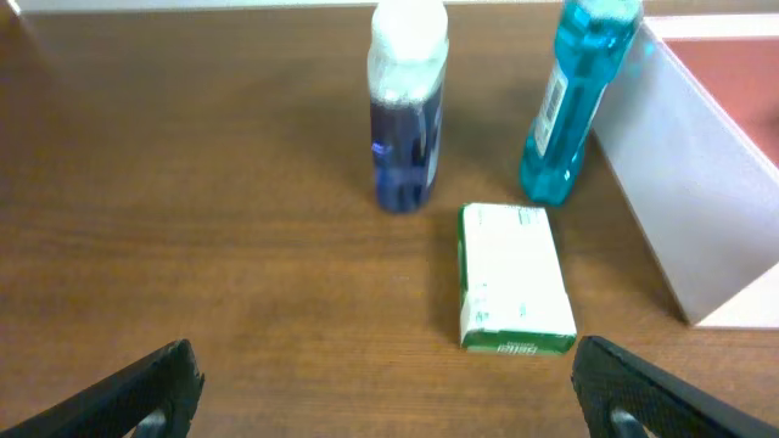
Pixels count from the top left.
Q1. Where is the blue bottle at x=599, y=22 relative to my fingertips, in my own frame? Tell me briefly.
A1. Approximately 10.8 centimeters right, 7.5 centimeters up and 15.5 centimeters forward.

